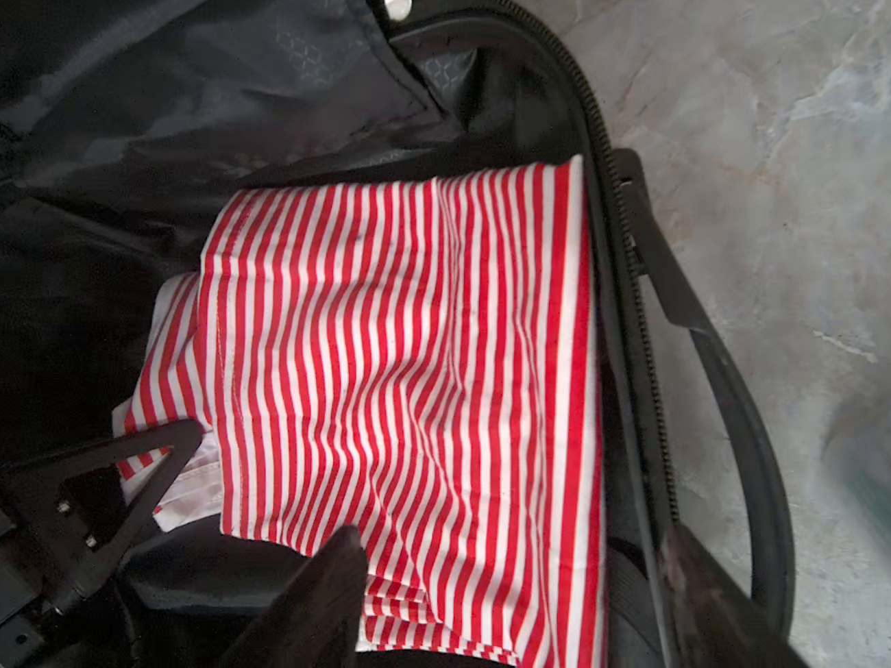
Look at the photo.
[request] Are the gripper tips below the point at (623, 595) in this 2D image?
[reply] No
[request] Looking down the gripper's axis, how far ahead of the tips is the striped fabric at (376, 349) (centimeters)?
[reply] ~12.6 cm
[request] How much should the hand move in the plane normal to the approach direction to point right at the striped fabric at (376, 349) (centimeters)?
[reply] Left 5.8 cm / down 3.8 cm
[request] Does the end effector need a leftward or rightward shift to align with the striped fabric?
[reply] Left
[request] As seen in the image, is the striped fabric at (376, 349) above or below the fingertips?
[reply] Above
